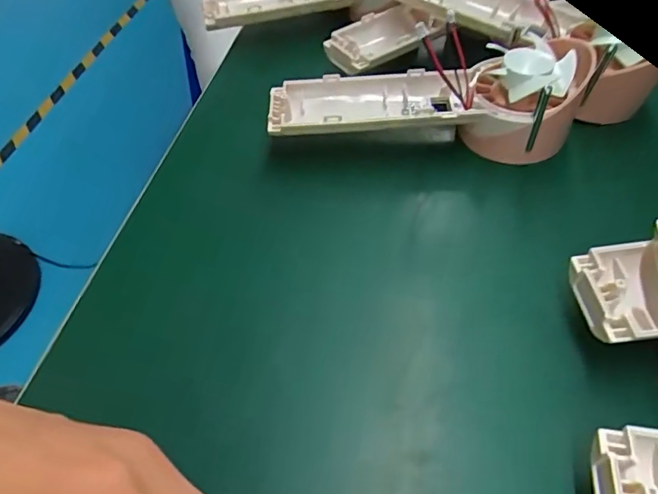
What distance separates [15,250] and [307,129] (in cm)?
118.4

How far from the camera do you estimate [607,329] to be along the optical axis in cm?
19.7

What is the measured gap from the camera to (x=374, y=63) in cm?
32.8

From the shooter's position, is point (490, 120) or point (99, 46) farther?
point (99, 46)

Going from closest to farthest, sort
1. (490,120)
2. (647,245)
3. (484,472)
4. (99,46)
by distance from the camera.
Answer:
(647,245) → (484,472) → (490,120) → (99,46)

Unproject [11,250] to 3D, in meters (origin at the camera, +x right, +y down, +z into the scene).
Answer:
(-0.759, 0.008, 1.205)

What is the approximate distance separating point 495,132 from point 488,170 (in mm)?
25

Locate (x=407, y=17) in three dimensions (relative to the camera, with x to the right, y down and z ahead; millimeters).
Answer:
(55, -160, 351)

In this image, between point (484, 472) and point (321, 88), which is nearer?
point (484, 472)

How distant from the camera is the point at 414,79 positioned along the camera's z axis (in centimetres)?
30.2

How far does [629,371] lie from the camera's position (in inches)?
8.01

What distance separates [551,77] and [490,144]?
0.045 m

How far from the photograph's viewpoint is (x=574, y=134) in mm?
302

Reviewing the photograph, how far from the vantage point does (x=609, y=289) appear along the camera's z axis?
0.666ft

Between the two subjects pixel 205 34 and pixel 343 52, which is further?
pixel 205 34

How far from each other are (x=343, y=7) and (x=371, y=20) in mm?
52

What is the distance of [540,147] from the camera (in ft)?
0.918

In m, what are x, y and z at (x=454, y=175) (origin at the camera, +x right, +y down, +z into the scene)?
(0.076, -0.043, 0.304)

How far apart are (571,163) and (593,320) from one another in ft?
0.413

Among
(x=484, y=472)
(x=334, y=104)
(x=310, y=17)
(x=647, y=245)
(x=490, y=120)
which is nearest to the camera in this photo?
(x=647, y=245)

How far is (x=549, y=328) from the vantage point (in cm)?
24.4

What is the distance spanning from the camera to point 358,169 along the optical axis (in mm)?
320
